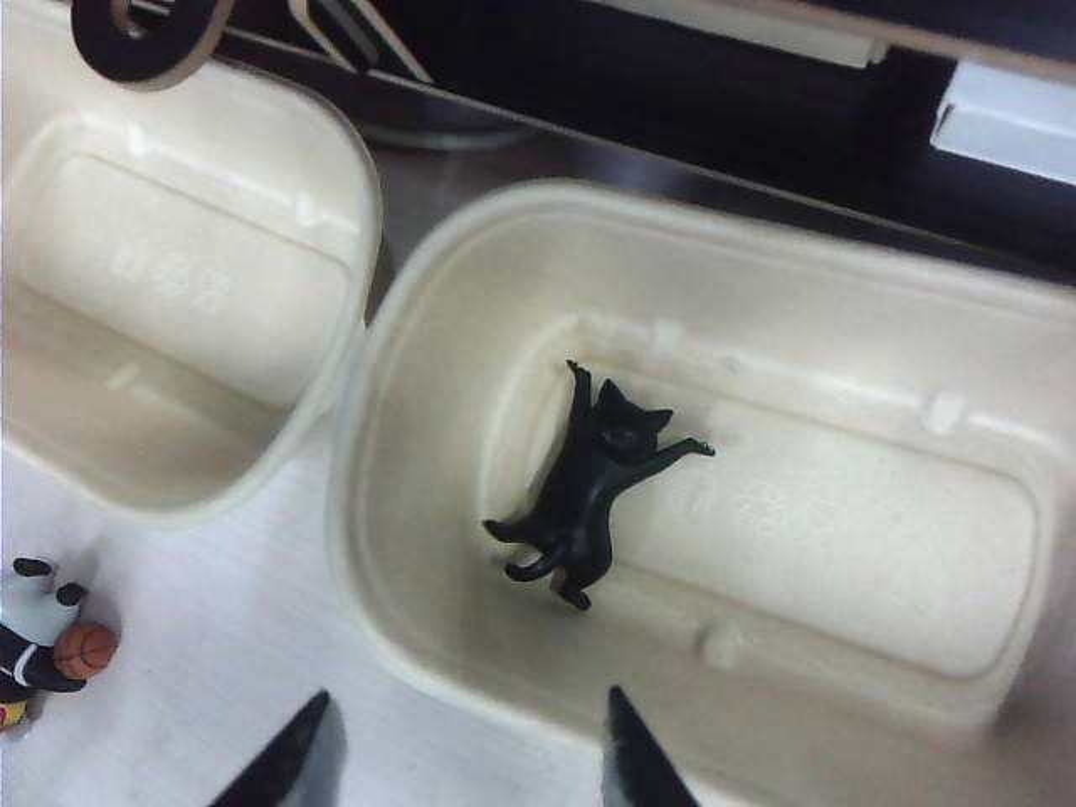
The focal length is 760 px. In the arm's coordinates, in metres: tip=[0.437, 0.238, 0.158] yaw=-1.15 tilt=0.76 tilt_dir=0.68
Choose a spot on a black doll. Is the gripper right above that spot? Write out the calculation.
Black doll: pixel (590, 488)
Where the gripper would land: (617, 618)
Gap right in the picture ~ -0.005 m
Gap up in the picture ~ 0.032 m
Picture right, in the arm's axes = (cos(yaw), sin(yaw)) = (cos(-1.15), sin(-1.15)) = (0.408, -0.913)
Picture up, in the arm's axes = (-sin(yaw), cos(yaw)) = (0.913, 0.408)
Move = gap right * picture right + gap up * picture up = -0.005 * (0.408, -0.913) + 0.032 * (0.913, 0.408) = (0.027, 0.018) m
Goal = tip + move = (0.437, 0.238) + (0.027, 0.018) = (0.464, 0.256) m
Distance to move = sqrt(0.027**2 + 0.018**2) = 0.032 m
Lined up (within 0.02 m)? 0.032 >= 0.02, so no
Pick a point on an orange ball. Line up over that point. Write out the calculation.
Orange ball: pixel (86, 651)
Where the gripper would land: (617, 618)
Gap right in the picture ~ -0.158 m
Gap up in the picture ~ -0.016 m
Picture right, in the arm's axes = (cos(yaw), sin(yaw)) = (cos(-1.15), sin(-1.15)) = (0.408, -0.913)
Picture up, in the arm's axes = (-sin(yaw), cos(yaw)) = (0.913, 0.408)
Move = gap right * picture right + gap up * picture up = -0.158 * (0.408, -0.913) + (-0.016) * (0.913, 0.408) = (-0.079, 0.138) m
Goal = tip + move = (0.437, 0.238) + (-0.079, 0.138) = (0.358, 0.376) m
Distance to move = sqrt((-0.079)**2 + 0.138**2) = 0.159 m
Lined up before moving (within 0.02 m)? 0.159 >= 0.02, so no
